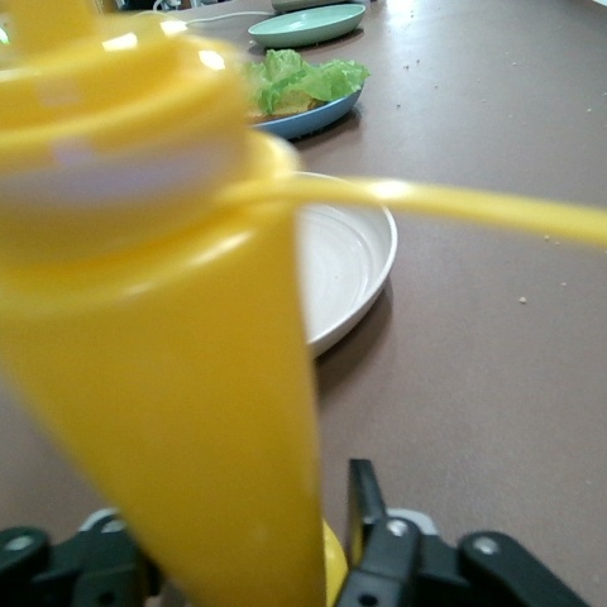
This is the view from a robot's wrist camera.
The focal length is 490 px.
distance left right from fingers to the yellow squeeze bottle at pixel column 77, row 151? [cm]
left by 2.6cm

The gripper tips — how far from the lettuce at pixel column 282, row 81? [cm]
40.2cm

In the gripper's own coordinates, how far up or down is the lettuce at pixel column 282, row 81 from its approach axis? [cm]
up by 23.5cm

